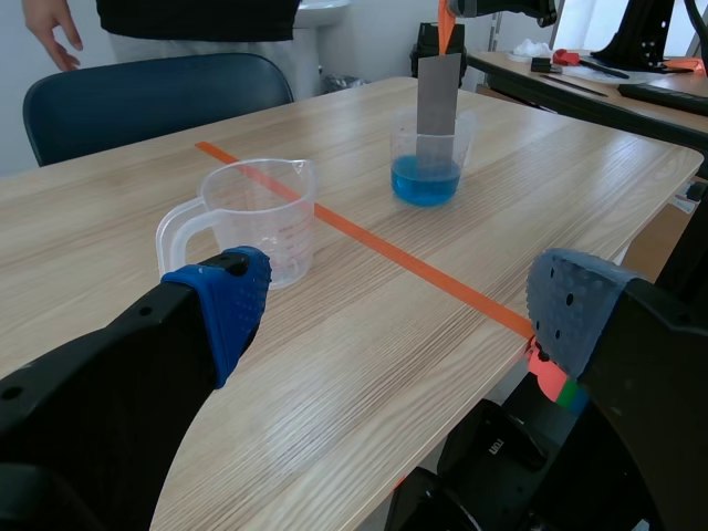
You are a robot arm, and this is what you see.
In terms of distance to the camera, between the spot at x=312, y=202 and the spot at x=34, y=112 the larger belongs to the spot at x=34, y=112.
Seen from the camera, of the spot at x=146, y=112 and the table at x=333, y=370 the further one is the spot at x=146, y=112.
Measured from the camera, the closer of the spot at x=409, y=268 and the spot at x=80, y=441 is the spot at x=80, y=441.
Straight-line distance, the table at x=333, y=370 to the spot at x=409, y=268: 0.136 m.
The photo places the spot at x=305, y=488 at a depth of 0.237 m.
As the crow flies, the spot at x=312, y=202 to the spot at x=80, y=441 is 0.288 m.
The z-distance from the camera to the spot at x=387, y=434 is 0.263 m.
